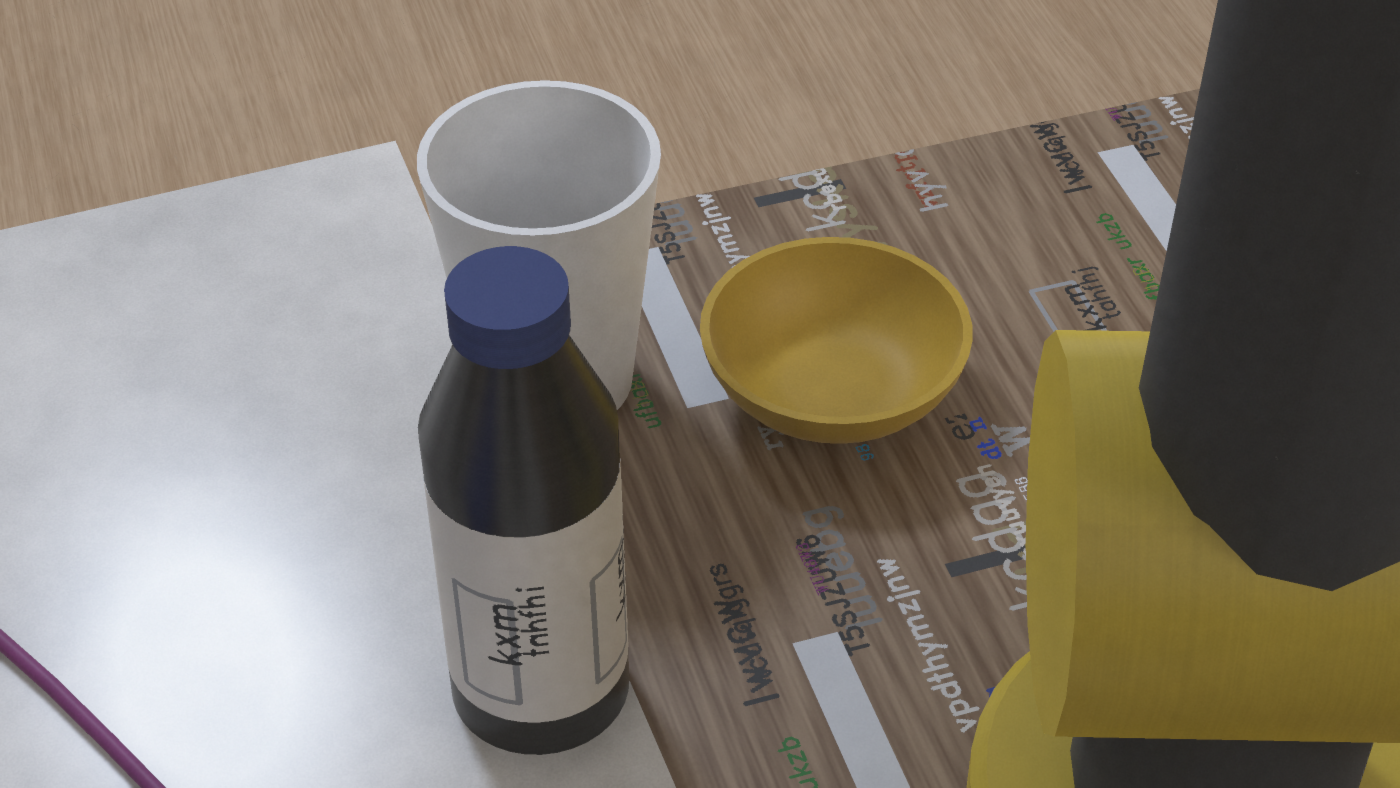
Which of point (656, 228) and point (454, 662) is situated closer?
point (454, 662)

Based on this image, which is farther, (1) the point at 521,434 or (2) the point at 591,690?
(2) the point at 591,690

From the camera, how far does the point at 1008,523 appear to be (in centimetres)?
71.7

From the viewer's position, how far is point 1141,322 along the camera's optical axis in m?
0.780

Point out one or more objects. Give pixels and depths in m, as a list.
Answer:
- cup [553,182]: 0.738 m
- bowl [835,338]: 0.769 m

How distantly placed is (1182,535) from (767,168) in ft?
4.498

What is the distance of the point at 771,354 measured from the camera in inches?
30.06

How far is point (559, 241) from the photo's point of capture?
0.671 meters

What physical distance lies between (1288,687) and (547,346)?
0.620ft

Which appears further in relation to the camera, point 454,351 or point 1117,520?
point 454,351

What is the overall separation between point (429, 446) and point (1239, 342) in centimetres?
21.9

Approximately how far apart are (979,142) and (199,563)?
0.324m

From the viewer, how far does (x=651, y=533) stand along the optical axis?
71.4cm

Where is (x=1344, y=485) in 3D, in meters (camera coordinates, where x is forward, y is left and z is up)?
(0.469, -0.129, -0.018)

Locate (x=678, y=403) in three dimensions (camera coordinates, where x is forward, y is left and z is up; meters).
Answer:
(0.754, 0.007, -0.003)

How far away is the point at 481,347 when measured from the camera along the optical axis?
1.830ft

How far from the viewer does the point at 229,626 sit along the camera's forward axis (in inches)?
27.03

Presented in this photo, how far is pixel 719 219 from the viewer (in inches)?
32.22
